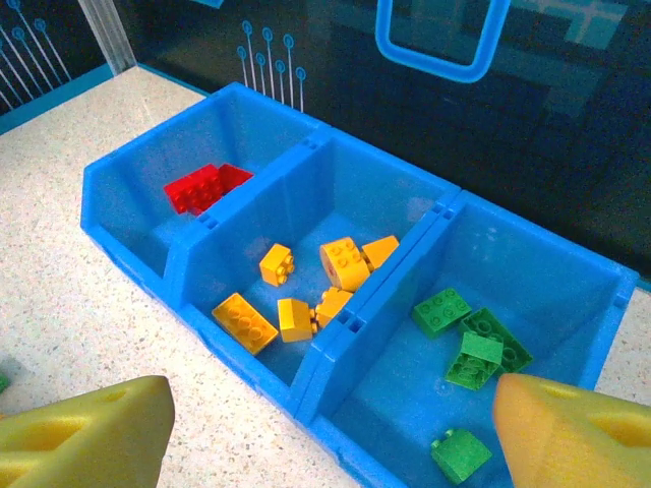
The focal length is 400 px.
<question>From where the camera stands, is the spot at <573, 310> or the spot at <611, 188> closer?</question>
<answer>That would be the spot at <573, 310>.</answer>
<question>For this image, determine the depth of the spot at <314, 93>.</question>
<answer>Looks like 0.554m.</answer>
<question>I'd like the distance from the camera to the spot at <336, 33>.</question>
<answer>The depth is 0.472m.</answer>
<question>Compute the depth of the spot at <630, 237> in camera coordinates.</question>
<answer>It's about 0.422m away.</answer>
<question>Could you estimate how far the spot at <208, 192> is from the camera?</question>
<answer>Its depth is about 0.468m.</answer>
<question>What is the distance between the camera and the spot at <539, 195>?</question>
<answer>Looks like 0.454m.</answer>
